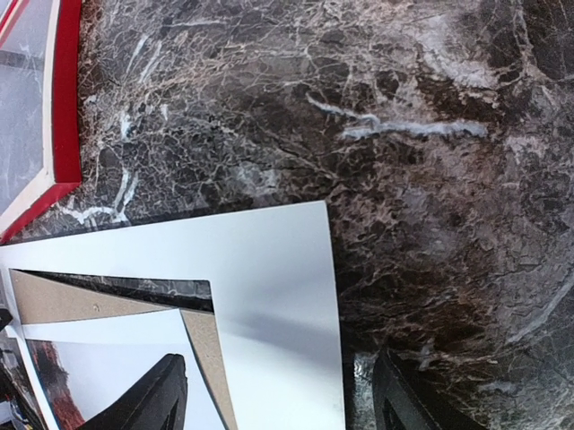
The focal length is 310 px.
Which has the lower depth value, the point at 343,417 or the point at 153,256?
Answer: the point at 343,417
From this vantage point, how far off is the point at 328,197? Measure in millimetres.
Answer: around 101 millimetres
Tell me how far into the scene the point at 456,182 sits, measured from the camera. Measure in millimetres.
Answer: around 83 millimetres
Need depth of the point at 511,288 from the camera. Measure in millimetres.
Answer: around 76 millimetres
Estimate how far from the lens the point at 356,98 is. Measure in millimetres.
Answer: around 94 millimetres
